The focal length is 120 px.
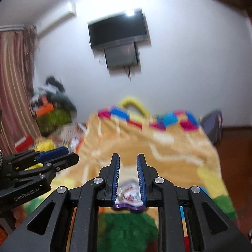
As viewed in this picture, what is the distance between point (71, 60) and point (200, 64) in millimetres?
1764

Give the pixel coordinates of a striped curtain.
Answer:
(0, 87)

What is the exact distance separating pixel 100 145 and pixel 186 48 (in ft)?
4.580

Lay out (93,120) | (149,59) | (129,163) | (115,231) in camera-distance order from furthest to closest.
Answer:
(149,59) → (93,120) → (129,163) → (115,231)

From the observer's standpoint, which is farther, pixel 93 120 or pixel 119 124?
pixel 93 120

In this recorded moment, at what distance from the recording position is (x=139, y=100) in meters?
1.518

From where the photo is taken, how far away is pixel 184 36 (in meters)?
0.993

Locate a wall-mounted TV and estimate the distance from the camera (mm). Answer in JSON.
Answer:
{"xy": [118, 32], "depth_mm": 1105}

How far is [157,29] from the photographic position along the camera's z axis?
104.0 centimetres

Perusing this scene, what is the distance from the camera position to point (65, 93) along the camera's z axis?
5.631 feet

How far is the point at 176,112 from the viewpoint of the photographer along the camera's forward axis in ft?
2.625

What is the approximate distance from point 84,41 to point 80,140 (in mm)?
1399

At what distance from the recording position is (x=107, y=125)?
725mm

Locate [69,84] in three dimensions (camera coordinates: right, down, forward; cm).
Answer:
(-86.4, -64.3, 163.7)

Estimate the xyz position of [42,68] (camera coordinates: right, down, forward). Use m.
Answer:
(-1.505, -1.042, 1.600)

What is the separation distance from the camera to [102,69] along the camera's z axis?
4.720 feet

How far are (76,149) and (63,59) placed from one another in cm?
156.8

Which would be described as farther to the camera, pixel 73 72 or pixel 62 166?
pixel 73 72

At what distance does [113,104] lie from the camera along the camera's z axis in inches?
64.09
